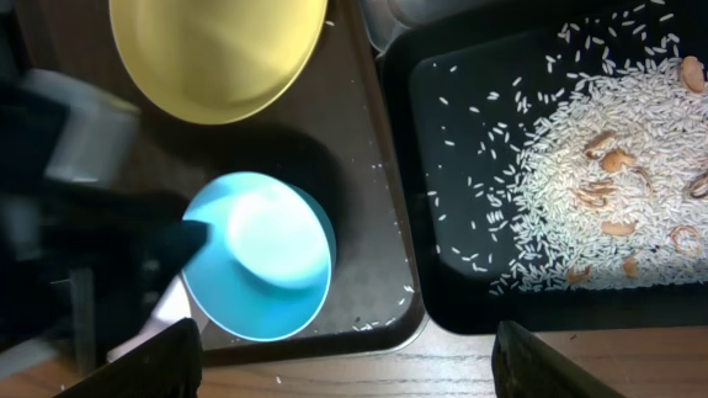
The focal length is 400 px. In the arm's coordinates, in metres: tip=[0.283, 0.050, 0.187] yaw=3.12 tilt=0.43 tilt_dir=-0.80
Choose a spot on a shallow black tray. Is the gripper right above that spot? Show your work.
Shallow black tray: pixel (445, 298)
Where the gripper would land: (429, 224)
Error right in the image ≈ 0.012 m
Error up in the image ≈ -0.052 m
Image right, in the arm's axes = (cos(yaw), sin(yaw)) = (cos(3.12), sin(3.12)) = (-1.000, 0.022)
Image up, in the arm's axes = (-sin(yaw), cos(yaw)) = (-0.022, -1.000)
Move = error right * image right + error up * image up = 0.012 * (-1.000, 0.022) + (-0.052) * (-0.022, -1.000) = (-0.011, 0.052) m
New position = tip + move = (0.283, 0.050) + (-0.011, 0.052) = (0.272, 0.102) m
Length of the move = sqrt((-0.011)^2 + 0.052^2) = 0.053 m
Lined up (within 0.02 m)? 0.053 >= 0.02, so no
